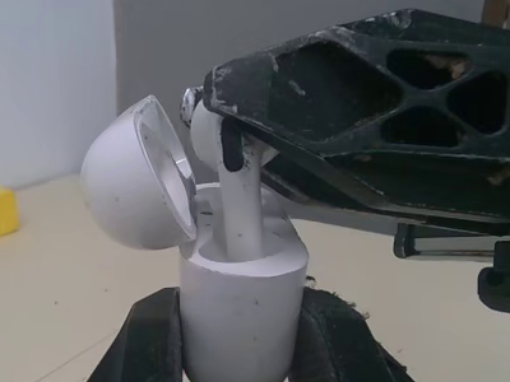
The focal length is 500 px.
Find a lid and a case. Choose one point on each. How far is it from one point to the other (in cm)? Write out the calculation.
Lid: pixel (137, 173), depth ≈ 7.2 cm
Case: pixel (240, 326), depth ≈ 7.7 cm
Offset across the image ≈ 2.7 cm
Depth offset = 7.7 - 7.2 = 0.5 cm
Distance = √(offset across the image² + depth offset²) = √(2.7² + 0.5²) = 2.7 cm
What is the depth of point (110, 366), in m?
0.071
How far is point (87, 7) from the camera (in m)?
0.739
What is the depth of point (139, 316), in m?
0.080
